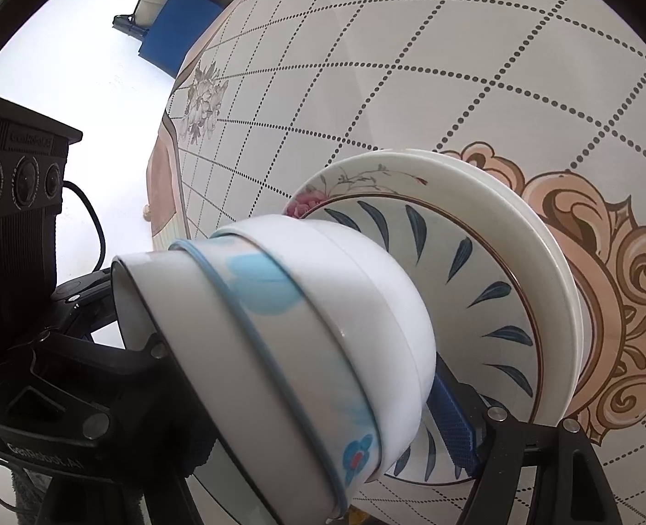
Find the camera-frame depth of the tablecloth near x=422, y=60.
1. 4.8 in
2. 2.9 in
1
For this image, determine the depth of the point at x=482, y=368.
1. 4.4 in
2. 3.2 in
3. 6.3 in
1
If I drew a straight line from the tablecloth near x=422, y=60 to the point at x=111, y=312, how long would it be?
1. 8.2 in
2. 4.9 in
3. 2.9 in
1
